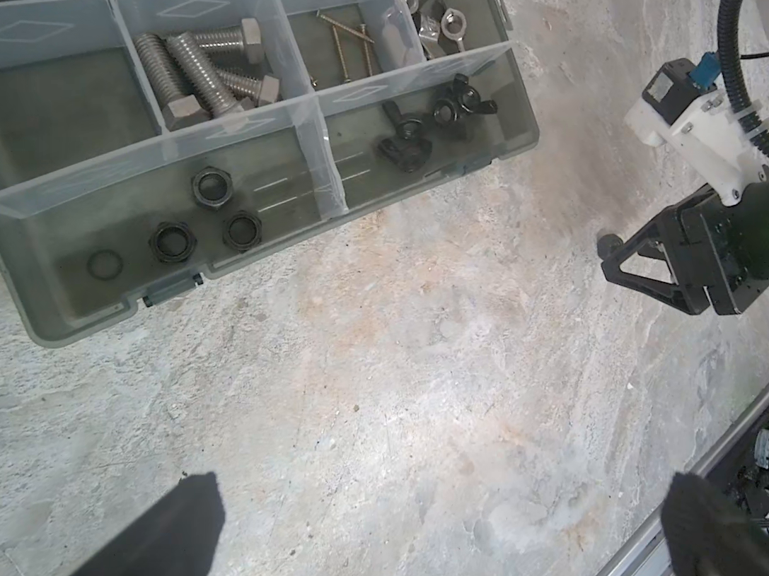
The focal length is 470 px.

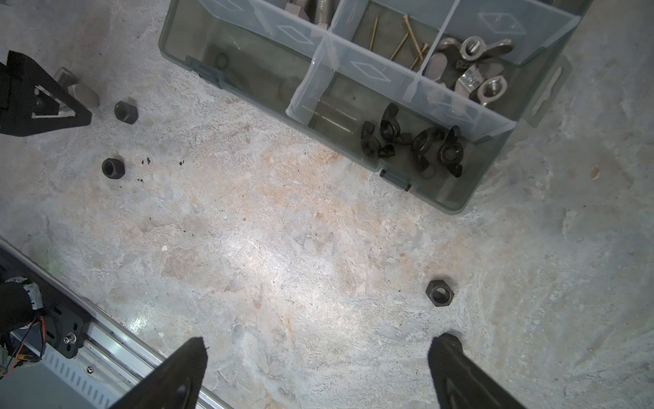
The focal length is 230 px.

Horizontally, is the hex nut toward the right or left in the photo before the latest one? left
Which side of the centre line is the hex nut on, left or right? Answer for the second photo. right
